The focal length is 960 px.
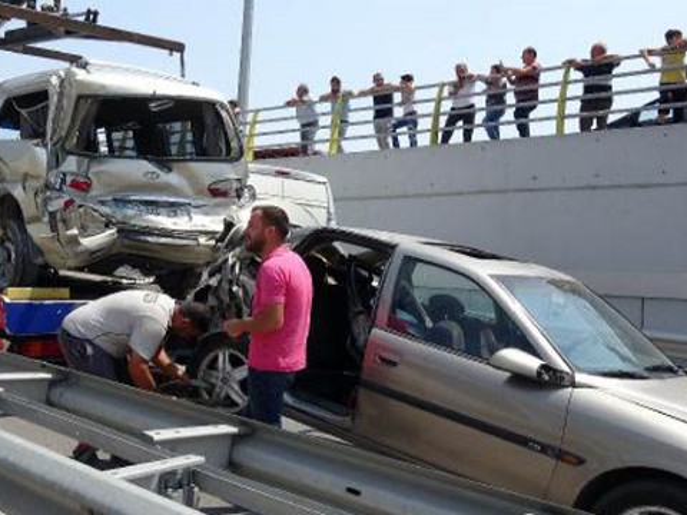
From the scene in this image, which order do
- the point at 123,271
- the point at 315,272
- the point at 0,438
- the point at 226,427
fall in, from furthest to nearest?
the point at 123,271, the point at 315,272, the point at 226,427, the point at 0,438

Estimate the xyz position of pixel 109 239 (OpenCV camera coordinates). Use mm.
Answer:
(-1736, -133, 7043)

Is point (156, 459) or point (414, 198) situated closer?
point (156, 459)

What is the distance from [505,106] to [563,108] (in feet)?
2.82

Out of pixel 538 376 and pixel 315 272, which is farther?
pixel 315 272

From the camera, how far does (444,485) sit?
3.09 metres

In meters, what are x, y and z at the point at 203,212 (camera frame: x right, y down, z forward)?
(-1.11, -0.36, 7.60)

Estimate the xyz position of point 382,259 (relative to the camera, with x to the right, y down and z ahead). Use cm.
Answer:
(25, 1, 614)

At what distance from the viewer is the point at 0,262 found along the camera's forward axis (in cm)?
768

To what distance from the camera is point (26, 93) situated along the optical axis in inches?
297

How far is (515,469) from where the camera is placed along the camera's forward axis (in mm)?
4671

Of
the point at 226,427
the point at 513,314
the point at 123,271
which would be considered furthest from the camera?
the point at 123,271

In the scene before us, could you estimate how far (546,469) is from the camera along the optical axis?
456cm

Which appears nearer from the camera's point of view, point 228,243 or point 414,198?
point 228,243

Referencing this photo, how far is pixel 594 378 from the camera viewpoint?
15.4ft

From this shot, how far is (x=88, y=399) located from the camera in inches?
184

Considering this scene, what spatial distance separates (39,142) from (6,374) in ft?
8.76

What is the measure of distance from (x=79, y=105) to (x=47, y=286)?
5.26 ft

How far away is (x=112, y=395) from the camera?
14.9ft

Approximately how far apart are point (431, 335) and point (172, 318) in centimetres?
169

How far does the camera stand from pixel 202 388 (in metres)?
6.18

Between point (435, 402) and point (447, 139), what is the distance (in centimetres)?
1071

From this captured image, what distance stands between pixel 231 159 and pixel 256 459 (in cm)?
454
